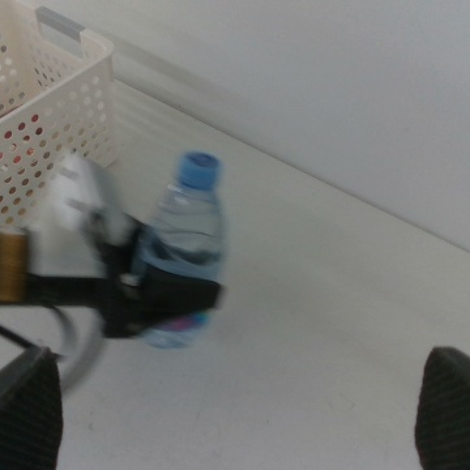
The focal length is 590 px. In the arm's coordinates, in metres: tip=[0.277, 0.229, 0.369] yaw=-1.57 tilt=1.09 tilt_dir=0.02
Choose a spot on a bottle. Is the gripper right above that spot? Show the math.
Bottle: at (188, 235)
Where the gripper would land: below the picture
Offset right in the picture ≈ -0.026 m
Offset up in the picture ≈ 0.217 m
Picture right, in the arm's axes = (cos(yaw), sin(yaw)) = (cos(-1.57), sin(-1.57)) = (0.001, -1.000)
Picture up, in the arm's axes = (-sin(yaw), cos(yaw)) = (1.000, 0.001)
Move = offset right × picture right + offset up × picture up = -0.026 × (0.001, -1.000) + 0.217 × (1.000, 0.001) = (0.217, 0.026) m
New position = tip + move = (0.277, 0.229) + (0.217, 0.026) = (0.494, 0.255) m
Distance to move = √(0.217² + 0.026²) = 0.219 m
Lined up (within 0.02 m)? 0.219 ≥ 0.02, so no
